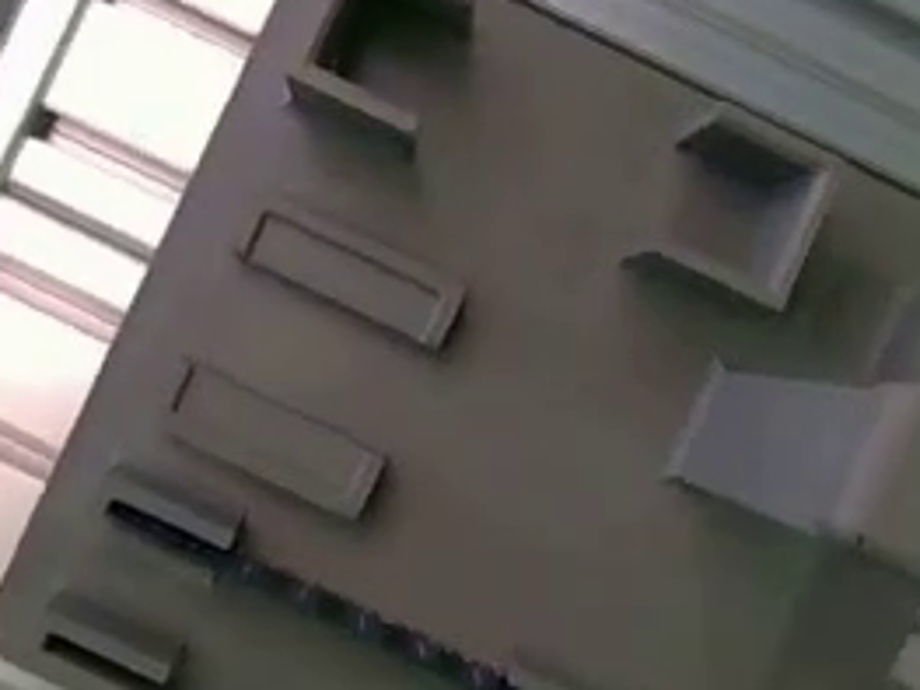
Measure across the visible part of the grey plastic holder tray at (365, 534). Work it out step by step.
Real size ~ 21.5 cm
Edges: (150, 276), (900, 638)
Size in pixels = sqrt((900 - 150)**2 + (638 - 276)**2) = 833 px
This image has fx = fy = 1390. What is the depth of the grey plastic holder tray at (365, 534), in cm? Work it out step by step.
Distance = focal length * real size / size in pixels = 1390 * 21.5 / 833 = 35.9 cm
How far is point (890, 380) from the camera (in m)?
0.338
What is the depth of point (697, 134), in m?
0.334
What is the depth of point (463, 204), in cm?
35.4
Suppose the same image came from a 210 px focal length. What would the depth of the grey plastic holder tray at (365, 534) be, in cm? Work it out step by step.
Distance = focal length * real size / size in pixels = 210 * 21.5 / 833 = 5.4 cm
